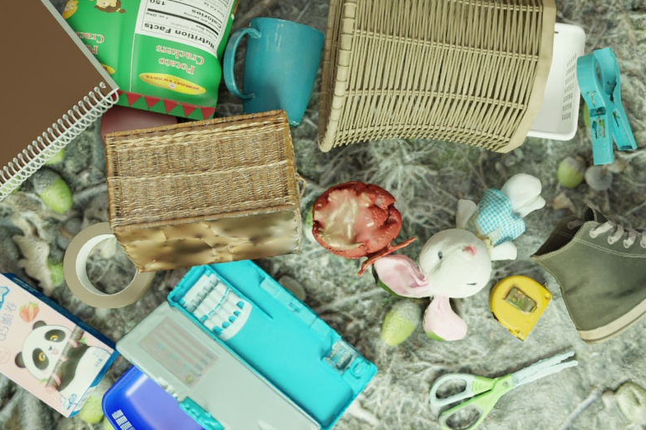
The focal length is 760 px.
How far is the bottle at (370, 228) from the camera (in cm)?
79.4
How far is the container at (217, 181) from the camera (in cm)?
77.6
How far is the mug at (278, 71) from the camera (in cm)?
81.5
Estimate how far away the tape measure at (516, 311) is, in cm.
83.6
